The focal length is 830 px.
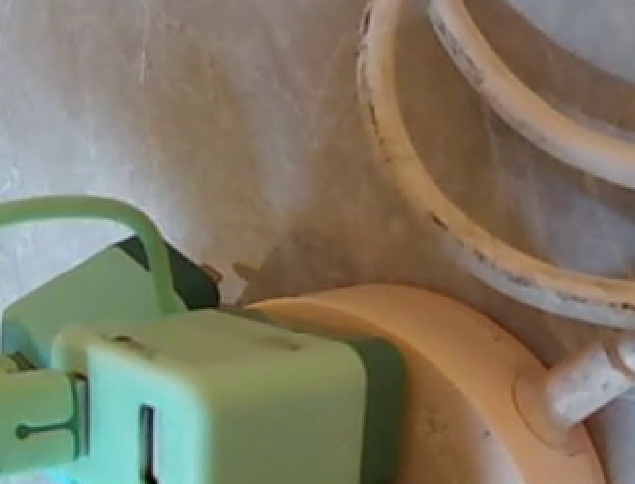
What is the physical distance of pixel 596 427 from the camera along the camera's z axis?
0.145 metres

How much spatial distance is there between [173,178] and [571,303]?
12.4 cm

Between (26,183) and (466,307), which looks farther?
(26,183)

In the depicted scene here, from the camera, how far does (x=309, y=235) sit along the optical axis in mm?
187

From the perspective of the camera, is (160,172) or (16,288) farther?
(16,288)

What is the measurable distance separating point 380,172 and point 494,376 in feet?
0.184

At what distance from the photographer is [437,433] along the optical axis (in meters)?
0.131

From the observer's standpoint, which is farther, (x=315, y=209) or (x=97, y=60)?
(x=97, y=60)

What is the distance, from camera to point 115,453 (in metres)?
0.115

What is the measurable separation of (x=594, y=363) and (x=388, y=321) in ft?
0.116

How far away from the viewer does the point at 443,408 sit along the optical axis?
13.0cm

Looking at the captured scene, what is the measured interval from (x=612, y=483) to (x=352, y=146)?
0.088 metres

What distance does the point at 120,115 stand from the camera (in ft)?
0.765

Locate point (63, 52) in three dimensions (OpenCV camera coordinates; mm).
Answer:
(-83, -59, 253)

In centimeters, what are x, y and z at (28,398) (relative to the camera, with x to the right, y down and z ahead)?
(-4.2, 2.3, 11.4)

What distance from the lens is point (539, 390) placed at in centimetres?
13.5

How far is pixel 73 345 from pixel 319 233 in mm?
77

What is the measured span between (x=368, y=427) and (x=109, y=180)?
13.7 cm

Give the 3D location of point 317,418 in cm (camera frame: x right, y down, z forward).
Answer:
(0.0, 2.5, 11.9)

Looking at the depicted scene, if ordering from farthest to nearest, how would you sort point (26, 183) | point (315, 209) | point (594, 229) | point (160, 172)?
1. point (26, 183)
2. point (160, 172)
3. point (315, 209)
4. point (594, 229)

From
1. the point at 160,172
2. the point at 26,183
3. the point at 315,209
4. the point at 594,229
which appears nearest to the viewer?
the point at 594,229

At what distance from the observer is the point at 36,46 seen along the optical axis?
265 mm

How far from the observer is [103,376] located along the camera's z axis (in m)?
0.117
